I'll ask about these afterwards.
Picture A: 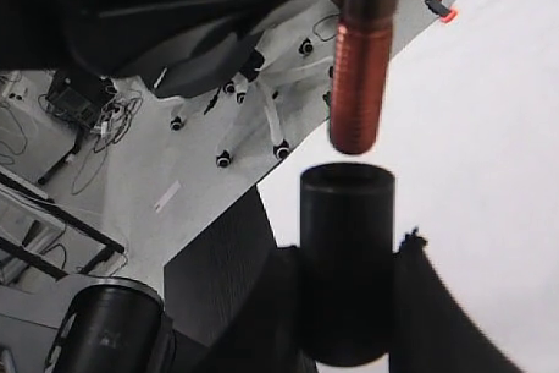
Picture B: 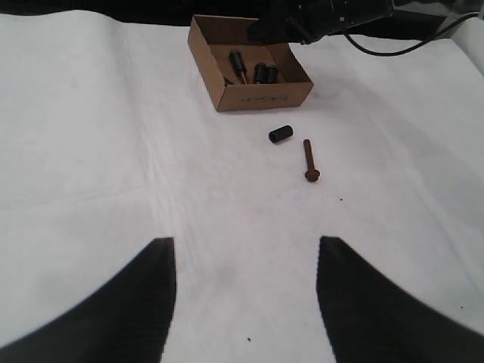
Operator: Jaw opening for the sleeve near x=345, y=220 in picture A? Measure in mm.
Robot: 17 mm.
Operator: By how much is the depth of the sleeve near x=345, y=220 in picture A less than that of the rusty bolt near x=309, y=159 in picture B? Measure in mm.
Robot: 442 mm.
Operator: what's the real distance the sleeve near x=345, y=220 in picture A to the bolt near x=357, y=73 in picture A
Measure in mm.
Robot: 28 mm.
